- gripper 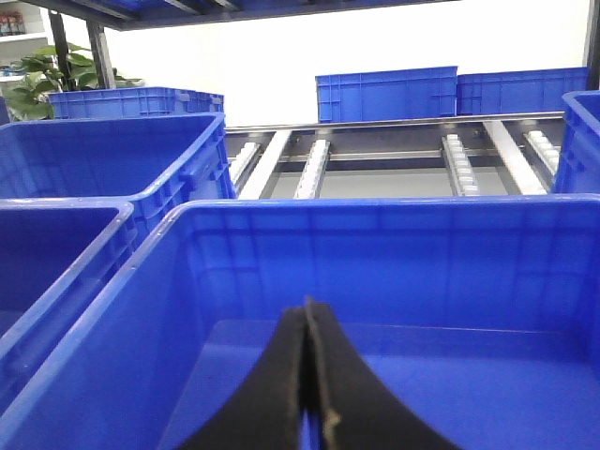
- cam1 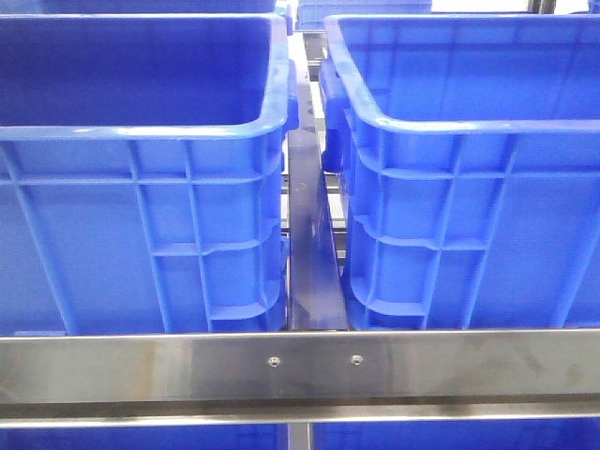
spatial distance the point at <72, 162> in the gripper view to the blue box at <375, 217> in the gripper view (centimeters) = 66
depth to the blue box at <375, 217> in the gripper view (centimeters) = 46
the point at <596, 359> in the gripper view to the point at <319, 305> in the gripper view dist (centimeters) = 45
